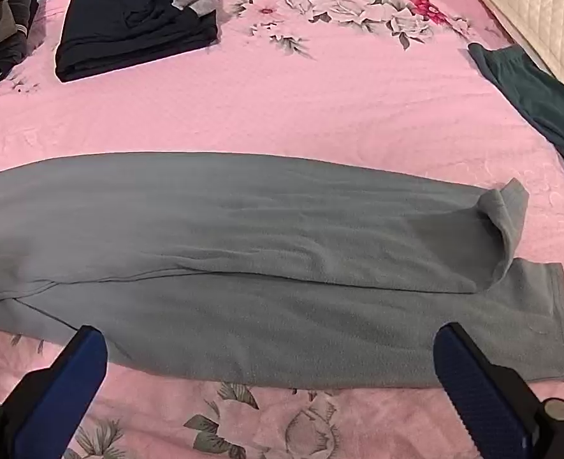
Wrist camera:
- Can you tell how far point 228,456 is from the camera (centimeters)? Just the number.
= 22.0
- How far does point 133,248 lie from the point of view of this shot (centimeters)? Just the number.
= 32.1
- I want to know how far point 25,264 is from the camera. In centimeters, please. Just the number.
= 31.5
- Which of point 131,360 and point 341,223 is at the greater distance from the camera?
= point 341,223
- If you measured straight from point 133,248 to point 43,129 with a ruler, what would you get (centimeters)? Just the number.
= 24.4
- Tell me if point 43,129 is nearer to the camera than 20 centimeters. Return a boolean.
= false
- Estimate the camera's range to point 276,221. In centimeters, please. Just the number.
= 33.0
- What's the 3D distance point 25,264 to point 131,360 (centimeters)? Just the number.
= 15.3
